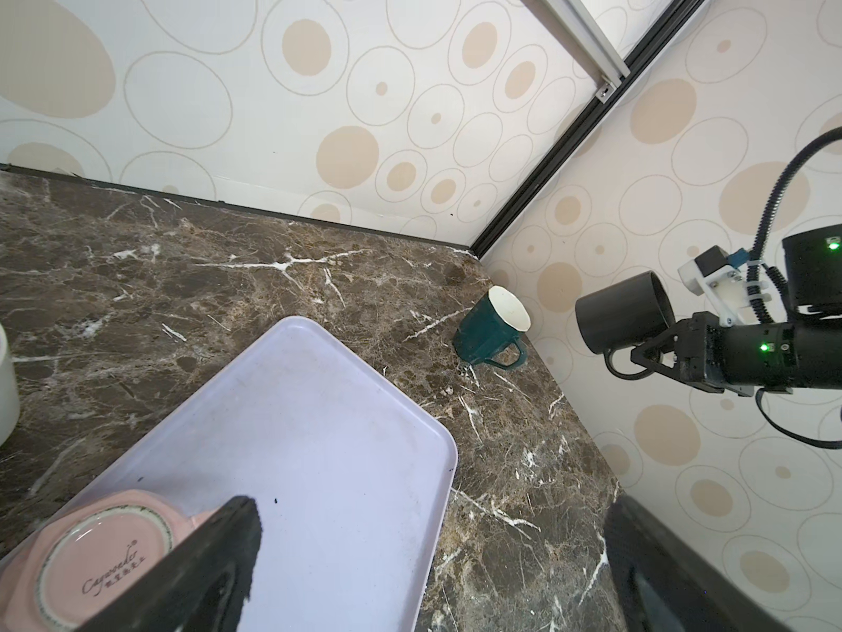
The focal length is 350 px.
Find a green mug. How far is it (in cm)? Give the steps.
Pixel: (493, 325)
Opposite edges: (487, 363), (498, 286)
Size in pixels = √((498 − 487)² + (363 − 286)²) = 78 px
True size ≈ 11.8 cm
Depth = focal length × true size ÷ size in pixels = 350 × 11.8 ÷ 78 = 52.9 cm
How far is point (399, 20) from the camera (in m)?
0.448
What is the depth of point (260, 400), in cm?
35.7
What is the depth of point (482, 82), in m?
0.572
